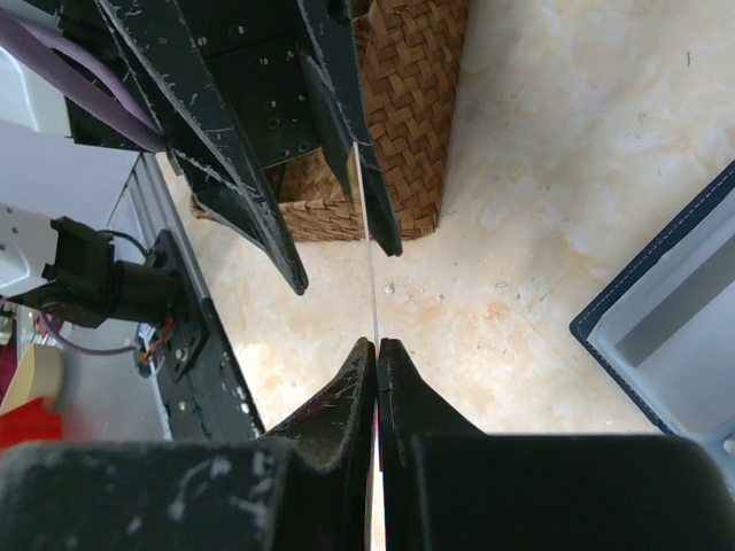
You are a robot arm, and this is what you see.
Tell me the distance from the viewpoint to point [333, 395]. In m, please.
~0.097 m.

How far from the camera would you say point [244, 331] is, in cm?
~45.9 cm.

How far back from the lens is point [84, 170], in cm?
~74.9 cm.

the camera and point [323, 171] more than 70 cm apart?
No.

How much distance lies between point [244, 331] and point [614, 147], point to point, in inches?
~13.4 in.

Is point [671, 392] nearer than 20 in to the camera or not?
Yes.

